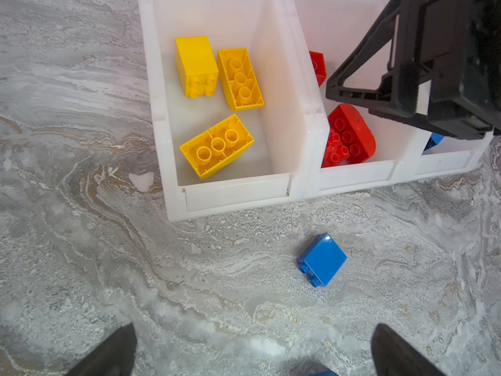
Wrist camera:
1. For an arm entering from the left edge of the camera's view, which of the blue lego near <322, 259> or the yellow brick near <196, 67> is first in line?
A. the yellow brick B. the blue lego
A
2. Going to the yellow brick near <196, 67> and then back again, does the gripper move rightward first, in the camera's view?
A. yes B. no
B
